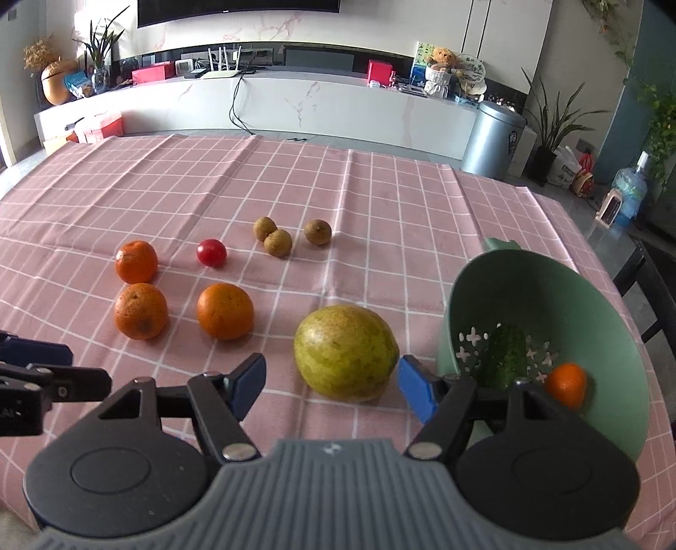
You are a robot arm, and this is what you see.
I'd like to know the width of the yellow-green round fruit. [centimeters]
6.7
Distance between the pink checked cloth @ [409, 222] and the green colander @ [566, 320] please
[centimeters]
22.0
how far the orange @ [224, 306] from the yellow-green round fruit @ [346, 350]
[centimeters]
9.8
